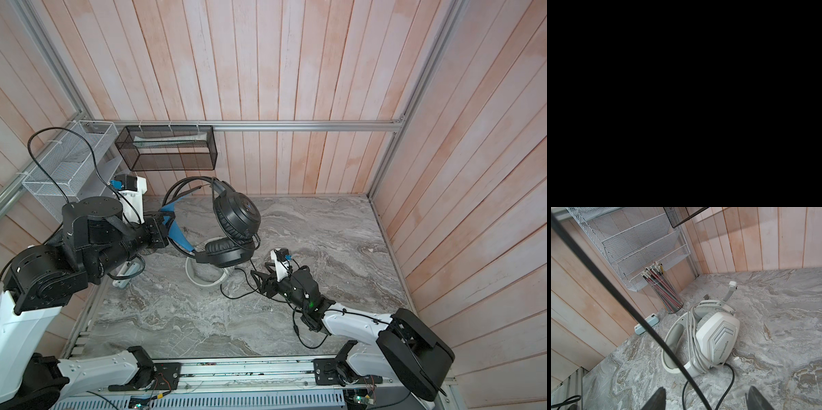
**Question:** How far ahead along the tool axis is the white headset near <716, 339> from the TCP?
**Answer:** 5.3 in

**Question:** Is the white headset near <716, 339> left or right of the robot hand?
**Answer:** Right

